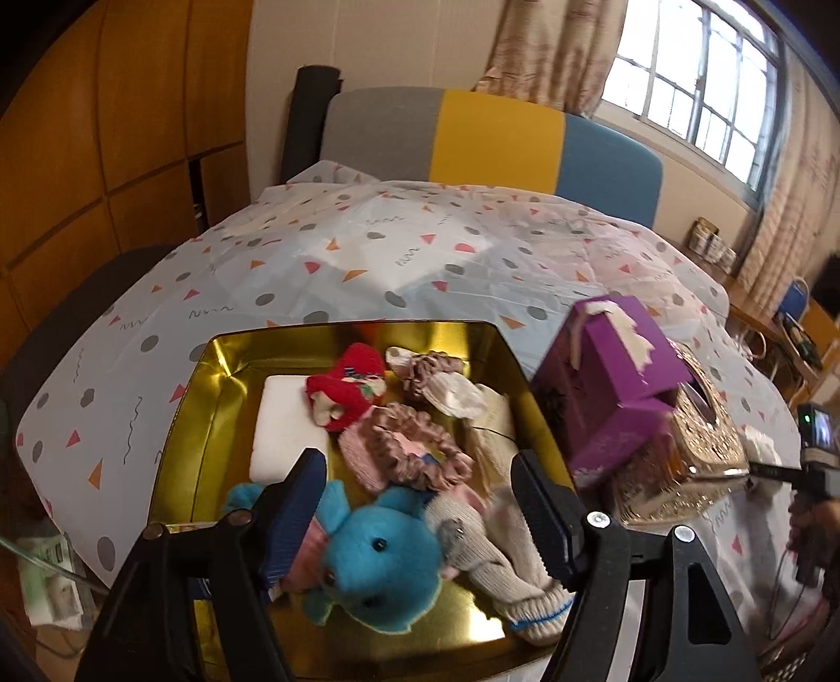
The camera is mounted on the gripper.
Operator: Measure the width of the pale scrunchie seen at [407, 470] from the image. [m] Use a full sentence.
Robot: The physical width of the pale scrunchie seen at [407, 470] comes out to 0.067m.
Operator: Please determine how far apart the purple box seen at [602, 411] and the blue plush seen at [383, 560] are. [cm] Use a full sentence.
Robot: A straight line from the purple box seen at [602, 411] to the blue plush seen at [383, 560] would be 15.4cm long.
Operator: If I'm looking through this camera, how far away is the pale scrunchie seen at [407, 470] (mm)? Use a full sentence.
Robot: Relative to the camera, the pale scrunchie seen at [407, 470] sits at a depth of 186mm.
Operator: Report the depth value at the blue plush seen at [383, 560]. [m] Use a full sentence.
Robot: The distance from the camera to the blue plush seen at [383, 560] is 0.141m.
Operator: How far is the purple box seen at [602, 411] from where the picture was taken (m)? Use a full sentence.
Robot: Looking through the camera, the purple box seen at [602, 411] is about 0.177m away.
